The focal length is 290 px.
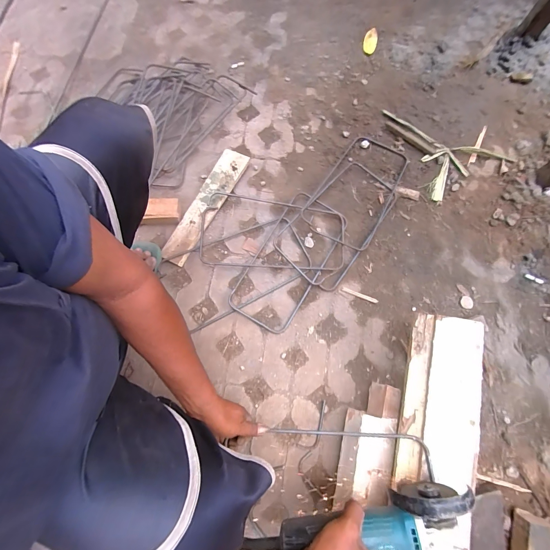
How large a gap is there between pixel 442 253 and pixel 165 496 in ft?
2.402

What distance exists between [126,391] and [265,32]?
1.154m

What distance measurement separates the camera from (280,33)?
0.951 metres

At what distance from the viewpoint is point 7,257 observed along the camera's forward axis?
0.712 feet

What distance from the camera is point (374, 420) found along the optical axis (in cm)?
53.5

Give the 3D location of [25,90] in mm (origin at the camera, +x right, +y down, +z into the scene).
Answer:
(-774, -571, 888)

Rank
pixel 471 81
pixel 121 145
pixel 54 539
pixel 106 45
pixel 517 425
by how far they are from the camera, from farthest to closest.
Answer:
pixel 106 45
pixel 471 81
pixel 517 425
pixel 121 145
pixel 54 539

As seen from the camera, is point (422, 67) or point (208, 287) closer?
point (208, 287)

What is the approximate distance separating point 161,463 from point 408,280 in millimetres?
627

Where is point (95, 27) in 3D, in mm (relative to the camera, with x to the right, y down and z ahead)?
(-612, -842, 973)

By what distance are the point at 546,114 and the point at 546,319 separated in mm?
606

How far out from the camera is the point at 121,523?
0.273 meters

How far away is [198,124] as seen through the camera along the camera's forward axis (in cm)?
83.9

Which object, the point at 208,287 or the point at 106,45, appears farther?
the point at 106,45

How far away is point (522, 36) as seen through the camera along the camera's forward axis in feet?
2.876

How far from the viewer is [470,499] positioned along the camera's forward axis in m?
0.373

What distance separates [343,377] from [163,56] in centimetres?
111.7

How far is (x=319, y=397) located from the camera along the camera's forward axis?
0.627 metres

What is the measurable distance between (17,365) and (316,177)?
2.405 feet

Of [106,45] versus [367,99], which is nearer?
[367,99]

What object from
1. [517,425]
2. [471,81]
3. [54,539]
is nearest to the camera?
[54,539]

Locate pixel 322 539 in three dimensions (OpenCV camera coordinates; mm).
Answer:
(60, 333, 360)

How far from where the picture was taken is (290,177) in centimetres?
79.5
